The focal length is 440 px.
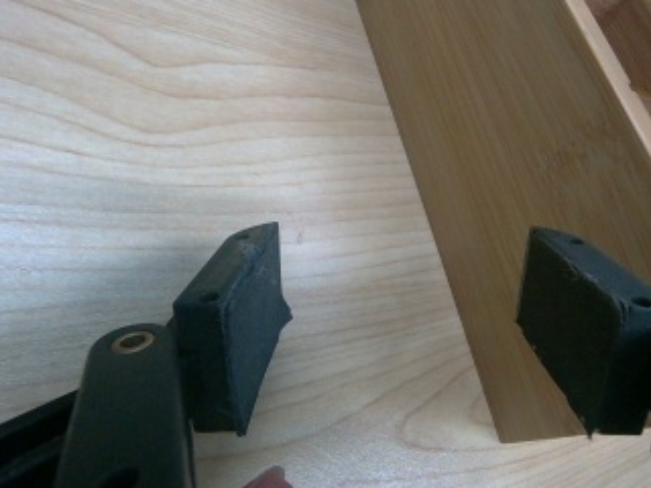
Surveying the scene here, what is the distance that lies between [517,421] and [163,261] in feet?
0.360

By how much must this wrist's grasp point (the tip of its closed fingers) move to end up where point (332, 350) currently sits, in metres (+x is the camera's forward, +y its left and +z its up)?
(0.009, 0.017, -0.022)

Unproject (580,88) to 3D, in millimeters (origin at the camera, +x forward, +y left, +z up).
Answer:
(110, -67, 41)

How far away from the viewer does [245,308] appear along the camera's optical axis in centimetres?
7.8

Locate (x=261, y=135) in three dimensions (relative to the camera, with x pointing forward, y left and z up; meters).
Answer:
(0.142, 0.020, 0.034)

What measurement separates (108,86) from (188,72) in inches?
0.95

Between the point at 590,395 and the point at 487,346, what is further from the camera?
the point at 487,346

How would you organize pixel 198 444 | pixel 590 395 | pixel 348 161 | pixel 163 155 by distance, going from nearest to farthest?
pixel 590 395 → pixel 198 444 → pixel 163 155 → pixel 348 161

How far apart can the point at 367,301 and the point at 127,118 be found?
8.4 centimetres

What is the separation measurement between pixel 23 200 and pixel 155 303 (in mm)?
36

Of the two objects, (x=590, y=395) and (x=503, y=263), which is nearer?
(x=590, y=395)

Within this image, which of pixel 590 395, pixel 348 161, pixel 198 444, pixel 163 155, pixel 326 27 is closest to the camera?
pixel 590 395

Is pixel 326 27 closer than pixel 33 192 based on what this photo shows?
No

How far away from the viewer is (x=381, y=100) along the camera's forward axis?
0.581 ft

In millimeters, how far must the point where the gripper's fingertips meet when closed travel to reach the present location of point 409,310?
30

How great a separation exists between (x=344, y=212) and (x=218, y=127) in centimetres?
4.6

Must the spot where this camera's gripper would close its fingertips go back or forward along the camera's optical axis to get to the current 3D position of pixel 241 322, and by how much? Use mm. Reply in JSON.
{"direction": "back", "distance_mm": 36}

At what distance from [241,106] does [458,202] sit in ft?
0.255

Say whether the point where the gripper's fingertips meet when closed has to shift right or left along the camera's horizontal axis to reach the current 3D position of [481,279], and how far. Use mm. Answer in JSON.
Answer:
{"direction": "right", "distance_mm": 31}

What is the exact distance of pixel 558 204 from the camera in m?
0.115

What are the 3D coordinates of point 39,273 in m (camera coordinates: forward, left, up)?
(0.099, 0.061, -0.006)

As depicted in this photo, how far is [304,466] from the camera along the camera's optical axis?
0.345 ft

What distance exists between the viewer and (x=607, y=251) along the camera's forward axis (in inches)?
4.07

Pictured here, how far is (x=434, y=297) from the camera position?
0.476ft

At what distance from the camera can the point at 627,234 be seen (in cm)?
10.0

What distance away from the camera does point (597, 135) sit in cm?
10.6

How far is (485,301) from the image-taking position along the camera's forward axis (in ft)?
0.450
